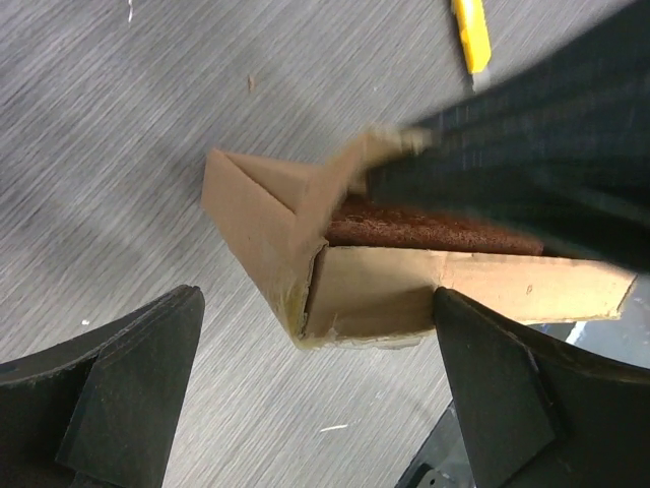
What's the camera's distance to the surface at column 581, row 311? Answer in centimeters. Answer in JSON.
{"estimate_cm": 19.5}
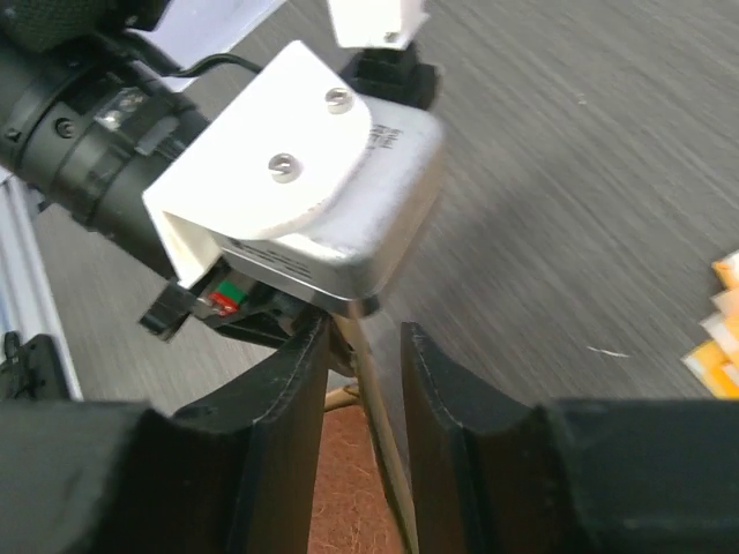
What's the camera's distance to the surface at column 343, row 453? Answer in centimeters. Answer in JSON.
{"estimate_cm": 27.8}
